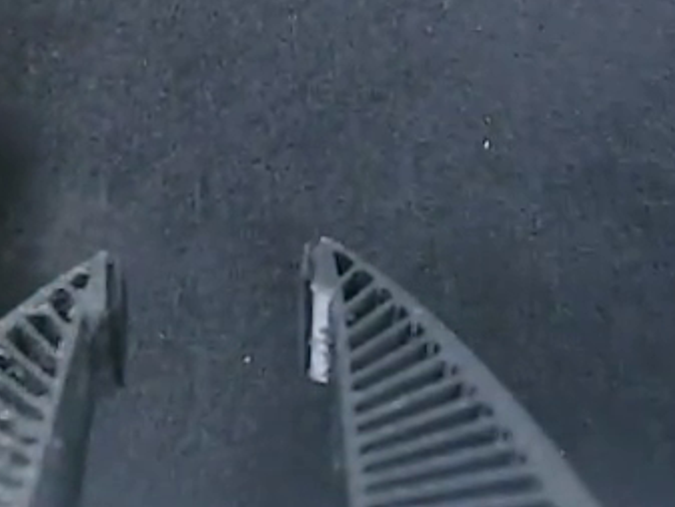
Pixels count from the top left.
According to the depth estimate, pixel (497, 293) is 20.8 cm from the camera.
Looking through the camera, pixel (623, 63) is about 23.8 cm away.
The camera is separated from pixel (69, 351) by 10.8 cm.
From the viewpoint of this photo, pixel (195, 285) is 19.5 cm away.
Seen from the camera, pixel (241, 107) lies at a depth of 21.2 cm.
